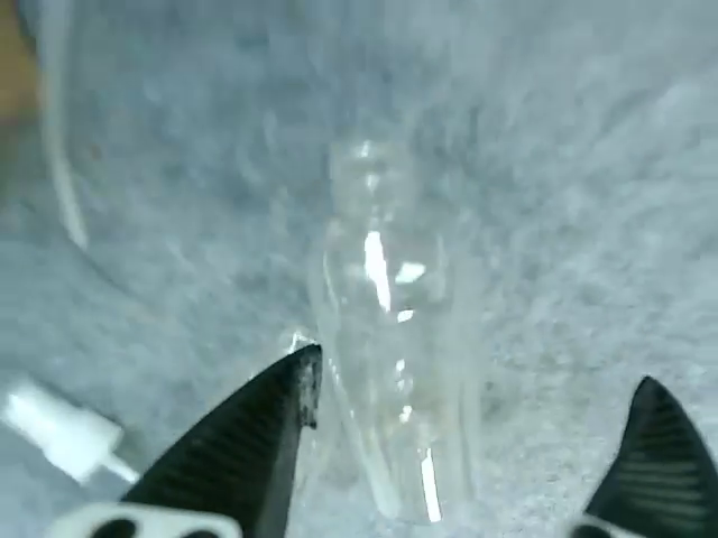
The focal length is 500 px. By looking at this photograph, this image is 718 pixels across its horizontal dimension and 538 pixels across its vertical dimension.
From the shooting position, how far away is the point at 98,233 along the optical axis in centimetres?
16.6

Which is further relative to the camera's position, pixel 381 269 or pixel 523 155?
pixel 381 269

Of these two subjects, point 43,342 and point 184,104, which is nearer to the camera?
point 184,104

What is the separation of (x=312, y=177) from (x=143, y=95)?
5.1 cm

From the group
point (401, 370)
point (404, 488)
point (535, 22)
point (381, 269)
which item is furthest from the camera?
point (404, 488)

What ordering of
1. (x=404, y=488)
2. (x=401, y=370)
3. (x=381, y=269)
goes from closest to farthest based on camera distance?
(x=381, y=269)
(x=401, y=370)
(x=404, y=488)

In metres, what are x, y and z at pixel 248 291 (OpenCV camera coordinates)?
(-0.042, 0.008, 0.174)

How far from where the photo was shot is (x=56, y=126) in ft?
0.487

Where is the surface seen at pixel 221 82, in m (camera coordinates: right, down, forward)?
(-0.041, -0.051, 0.138)

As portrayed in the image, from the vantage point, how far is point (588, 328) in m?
0.171

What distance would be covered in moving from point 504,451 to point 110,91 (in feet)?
0.613

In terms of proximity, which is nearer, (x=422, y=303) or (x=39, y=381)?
(x=422, y=303)

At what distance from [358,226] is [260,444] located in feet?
0.264

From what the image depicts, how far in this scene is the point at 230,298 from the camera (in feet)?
0.577

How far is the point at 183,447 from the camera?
0.088 metres

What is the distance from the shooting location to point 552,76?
0.428 ft

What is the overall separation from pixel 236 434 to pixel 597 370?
0.446 ft

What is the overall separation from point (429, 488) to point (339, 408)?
0.189 ft

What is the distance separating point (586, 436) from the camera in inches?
7.73

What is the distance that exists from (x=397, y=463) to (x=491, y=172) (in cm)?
13.0

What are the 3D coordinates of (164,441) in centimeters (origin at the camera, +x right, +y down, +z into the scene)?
(-8.8, 7.3, 21.6)

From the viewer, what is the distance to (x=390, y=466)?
0.213m

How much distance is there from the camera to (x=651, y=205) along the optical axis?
0.483ft
